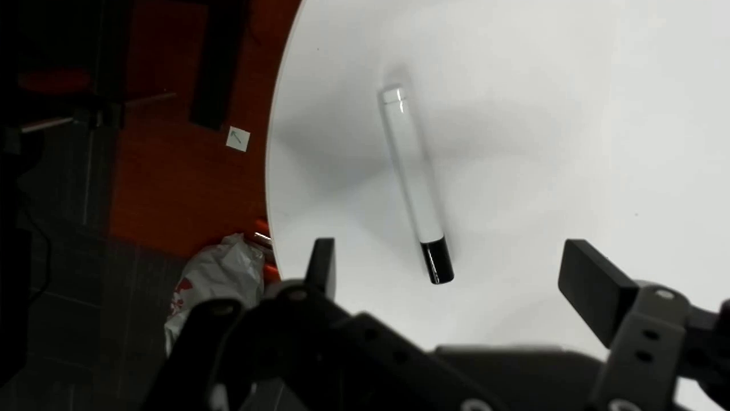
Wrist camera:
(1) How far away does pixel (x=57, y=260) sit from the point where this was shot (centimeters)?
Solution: Approximately 117.3 cm.
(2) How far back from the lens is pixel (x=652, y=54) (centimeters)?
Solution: The camera is 25.4 cm from pixel (x=652, y=54).
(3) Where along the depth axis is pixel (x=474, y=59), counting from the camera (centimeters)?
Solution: 25.7 cm.
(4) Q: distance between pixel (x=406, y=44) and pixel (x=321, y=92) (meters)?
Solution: Roughly 0.060 m in a straight line.
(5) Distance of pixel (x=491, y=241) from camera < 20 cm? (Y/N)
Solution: N
